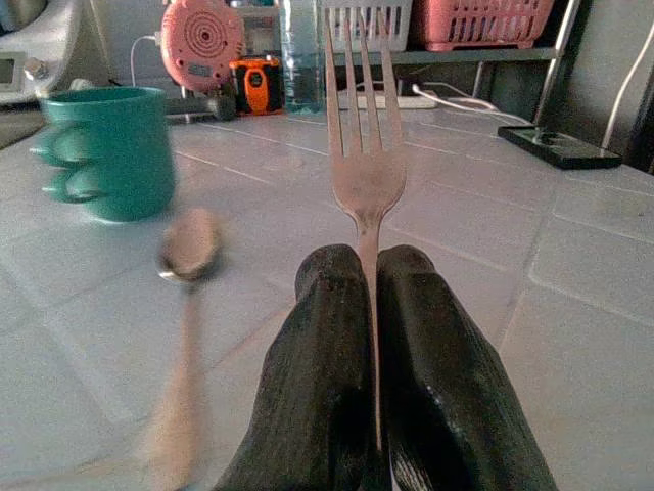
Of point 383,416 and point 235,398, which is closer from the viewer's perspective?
point 383,416

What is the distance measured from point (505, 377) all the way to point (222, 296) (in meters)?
0.193

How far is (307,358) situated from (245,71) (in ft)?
2.294

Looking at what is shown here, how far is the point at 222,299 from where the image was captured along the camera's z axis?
0.233 meters

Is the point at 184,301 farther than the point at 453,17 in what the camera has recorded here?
No

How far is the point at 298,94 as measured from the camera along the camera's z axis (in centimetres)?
69.9

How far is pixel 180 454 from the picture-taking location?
15.0 centimetres

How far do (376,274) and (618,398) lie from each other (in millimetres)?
147

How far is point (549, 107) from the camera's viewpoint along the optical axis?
2.960 feet

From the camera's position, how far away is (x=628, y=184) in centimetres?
39.3

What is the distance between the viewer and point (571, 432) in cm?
15.8

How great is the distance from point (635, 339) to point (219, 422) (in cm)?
20.1

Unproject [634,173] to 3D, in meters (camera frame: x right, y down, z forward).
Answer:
(0.317, -0.068, 0.423)

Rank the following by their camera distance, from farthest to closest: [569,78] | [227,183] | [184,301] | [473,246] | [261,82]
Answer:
[569,78] → [261,82] → [227,183] → [473,246] → [184,301]

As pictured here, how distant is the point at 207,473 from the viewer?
0.144m

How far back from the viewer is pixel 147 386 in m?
0.178

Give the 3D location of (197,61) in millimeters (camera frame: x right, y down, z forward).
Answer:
(-219, -302, 698)

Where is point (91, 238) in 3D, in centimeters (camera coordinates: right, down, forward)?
(-17.2, -0.1, 30.1)

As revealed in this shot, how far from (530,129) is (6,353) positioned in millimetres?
586

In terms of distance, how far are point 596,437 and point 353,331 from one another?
0.480 ft

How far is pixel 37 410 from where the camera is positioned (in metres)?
0.167

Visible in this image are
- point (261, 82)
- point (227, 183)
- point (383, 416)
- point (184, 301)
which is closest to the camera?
point (383, 416)
